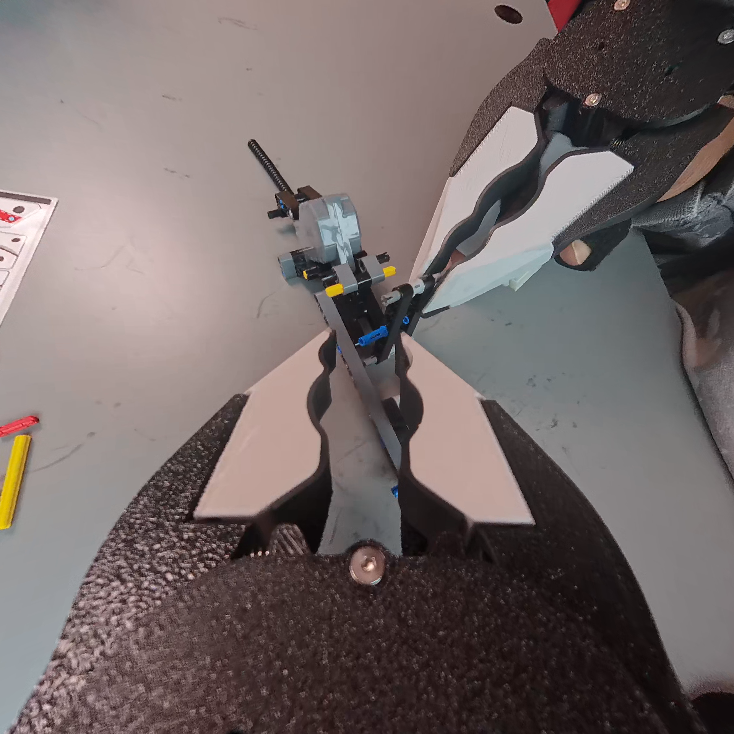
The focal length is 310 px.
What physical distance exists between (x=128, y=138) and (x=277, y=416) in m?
0.257

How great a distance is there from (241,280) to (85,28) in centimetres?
25.7

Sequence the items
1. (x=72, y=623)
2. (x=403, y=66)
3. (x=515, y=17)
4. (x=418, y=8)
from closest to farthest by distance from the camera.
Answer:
(x=72, y=623)
(x=403, y=66)
(x=418, y=8)
(x=515, y=17)

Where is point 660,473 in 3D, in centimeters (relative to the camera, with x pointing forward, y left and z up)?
(19.7, -18.8, -6.8)

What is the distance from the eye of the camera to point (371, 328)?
0.583 feet

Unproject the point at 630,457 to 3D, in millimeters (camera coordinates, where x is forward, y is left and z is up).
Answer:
(198, -169, -58)

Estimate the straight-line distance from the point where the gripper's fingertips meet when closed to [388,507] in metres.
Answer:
0.091

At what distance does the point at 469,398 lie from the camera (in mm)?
95

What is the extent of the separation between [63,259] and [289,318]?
0.434ft

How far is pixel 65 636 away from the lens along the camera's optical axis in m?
0.124

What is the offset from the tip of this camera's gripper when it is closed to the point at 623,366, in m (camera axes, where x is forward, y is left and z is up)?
(0.069, -0.185, -0.014)

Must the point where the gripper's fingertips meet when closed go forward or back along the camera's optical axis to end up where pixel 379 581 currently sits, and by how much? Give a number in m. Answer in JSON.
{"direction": "back", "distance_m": 0.102}

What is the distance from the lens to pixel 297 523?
7.1cm

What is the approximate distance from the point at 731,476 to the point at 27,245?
18.18 inches

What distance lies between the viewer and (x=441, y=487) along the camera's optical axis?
6.9 cm

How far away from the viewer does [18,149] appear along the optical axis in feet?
0.645

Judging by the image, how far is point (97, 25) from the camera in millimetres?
245

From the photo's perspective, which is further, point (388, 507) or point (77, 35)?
point (77, 35)

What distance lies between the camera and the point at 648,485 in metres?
0.193

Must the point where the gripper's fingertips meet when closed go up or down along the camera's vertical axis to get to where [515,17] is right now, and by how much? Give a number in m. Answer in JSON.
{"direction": "up", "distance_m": 0.401}

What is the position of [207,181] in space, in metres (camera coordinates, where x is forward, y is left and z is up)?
(0.214, 0.111, 0.129)

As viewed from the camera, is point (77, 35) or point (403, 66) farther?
point (403, 66)

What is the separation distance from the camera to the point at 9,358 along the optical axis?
157 mm

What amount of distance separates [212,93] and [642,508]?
0.421 metres

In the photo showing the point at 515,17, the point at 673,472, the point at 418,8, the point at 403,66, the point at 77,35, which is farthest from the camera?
the point at 515,17

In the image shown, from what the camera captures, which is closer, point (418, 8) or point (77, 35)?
point (77, 35)

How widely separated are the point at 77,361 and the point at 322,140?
0.230 metres
